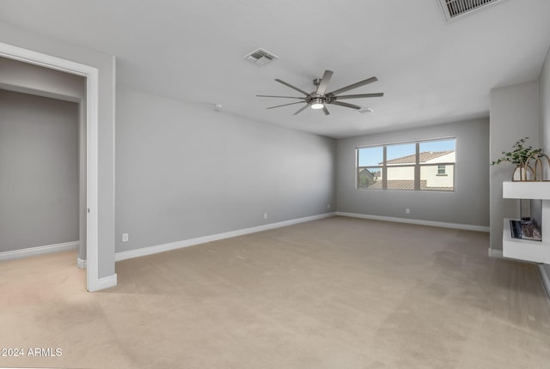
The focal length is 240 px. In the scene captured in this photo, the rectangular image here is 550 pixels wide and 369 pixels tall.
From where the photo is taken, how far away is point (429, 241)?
4.71m

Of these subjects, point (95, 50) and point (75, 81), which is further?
point (75, 81)

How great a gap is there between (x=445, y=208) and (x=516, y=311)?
461 centimetres

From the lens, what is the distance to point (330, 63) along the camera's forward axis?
2.93 m

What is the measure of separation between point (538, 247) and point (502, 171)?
6.90 ft

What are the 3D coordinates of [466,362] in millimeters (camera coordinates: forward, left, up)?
(1573, -1243, -1160)

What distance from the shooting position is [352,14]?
2.07 metres

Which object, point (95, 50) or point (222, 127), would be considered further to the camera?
point (222, 127)

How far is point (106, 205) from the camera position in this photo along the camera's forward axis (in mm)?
2703

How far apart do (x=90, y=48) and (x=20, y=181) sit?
2615mm

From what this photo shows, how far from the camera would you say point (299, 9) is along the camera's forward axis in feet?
6.63

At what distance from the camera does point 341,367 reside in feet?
5.01

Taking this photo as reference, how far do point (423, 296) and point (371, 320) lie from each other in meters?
0.81

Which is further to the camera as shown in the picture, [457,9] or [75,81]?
[75,81]

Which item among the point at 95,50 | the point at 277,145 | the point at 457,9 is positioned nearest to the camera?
the point at 457,9

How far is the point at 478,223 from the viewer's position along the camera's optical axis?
573cm

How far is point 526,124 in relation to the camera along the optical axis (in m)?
3.57

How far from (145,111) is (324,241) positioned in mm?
3895

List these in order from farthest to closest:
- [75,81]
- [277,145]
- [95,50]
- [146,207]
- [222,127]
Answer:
[277,145]
[222,127]
[146,207]
[75,81]
[95,50]

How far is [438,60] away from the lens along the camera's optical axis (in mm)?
2885

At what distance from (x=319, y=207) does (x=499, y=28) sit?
5.80 metres

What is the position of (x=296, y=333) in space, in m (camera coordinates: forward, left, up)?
(1.88, -0.16, -1.16)

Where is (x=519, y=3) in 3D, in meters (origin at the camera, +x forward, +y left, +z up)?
(1.96, -1.98, 1.47)
